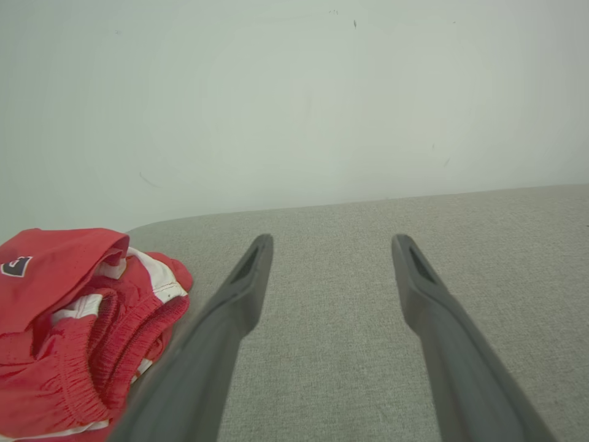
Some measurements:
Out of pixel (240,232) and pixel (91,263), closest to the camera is pixel (91,263).
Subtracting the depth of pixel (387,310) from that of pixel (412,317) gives -167 mm.
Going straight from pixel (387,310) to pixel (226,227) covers 253 mm.
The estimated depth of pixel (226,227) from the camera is 417 mm.
